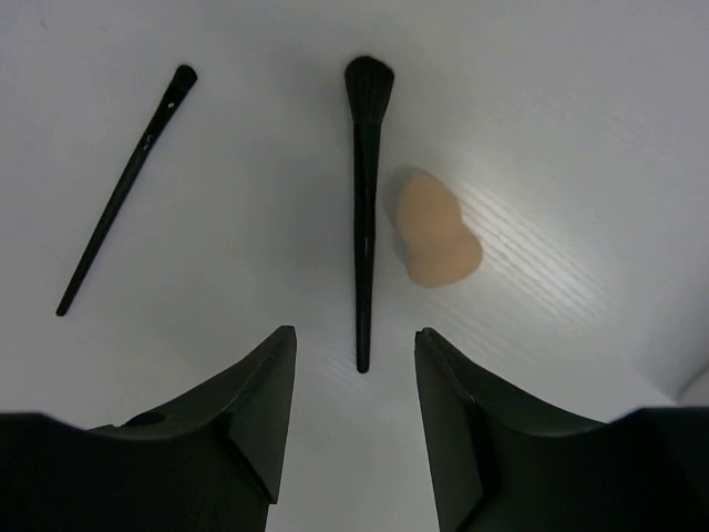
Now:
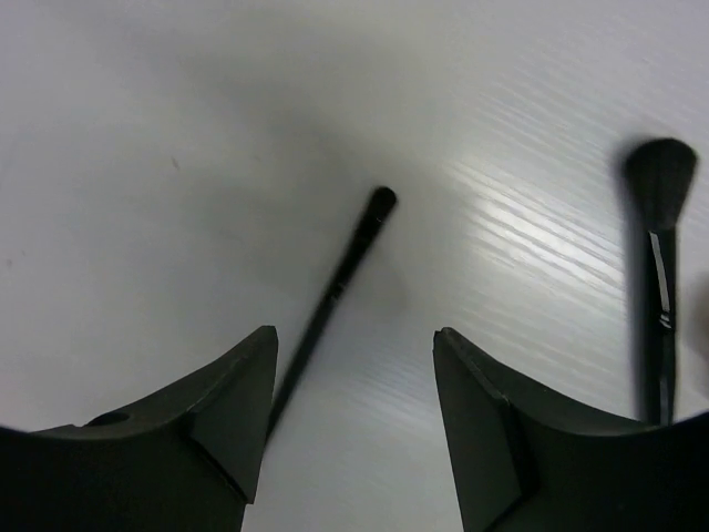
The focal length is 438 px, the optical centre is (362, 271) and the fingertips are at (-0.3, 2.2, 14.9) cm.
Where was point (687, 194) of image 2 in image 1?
[385, 100]
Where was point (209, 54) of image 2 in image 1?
out of view
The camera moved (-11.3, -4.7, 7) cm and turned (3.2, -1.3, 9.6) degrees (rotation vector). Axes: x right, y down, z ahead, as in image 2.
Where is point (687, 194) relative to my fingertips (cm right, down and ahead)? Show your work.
In image 1: (385, 100)
Lens distortion: small
Without the rotation = (385, 100) rotated by (-3.2, 1.3, -9.6) degrees = (368, 125)
Disparity in x = 368 - 687 = -319 px
Pixels from centre = 368 - 362 = 6 px
Depth = (focal length * move right - pixels from centre * move ahead) / disparity = (438 * (-11.3) - 6 * 7) / (-319) = (-4949.4 - 42) / (-319) = -4991.4 / (-319) = 15.6 cm
Right of the camera: about 11.8 cm
Down from the camera: about -2.8 cm
Offset = (right, down, depth) - fingertips = (11.8, -2.8, 15.6) - (-0.3, 2.2, 14.9) = (12.1, -5.0, 0.7) cm
Is that point where the fingertips would close? no
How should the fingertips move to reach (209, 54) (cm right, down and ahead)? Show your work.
In image 1: out of view, so can't triangulate
Depth: about 16.4 cm
Right of the camera = (x - centre x) * depth / focal length = (209 - 362) * 16.4 / 438 = -5.7 cm
Down from the camera = (y - centre y) * depth / focal length = (54 - 271) * 16.4 / 438 = -8.1 cm
Offset = (right, down, depth) - fingertips = (-5.7, -8.1, 16.4) - (-0.3, 2.2, 14.9) = (-5.4, -10.3, 1.5) cm
Is that point where the fingertips would close? no
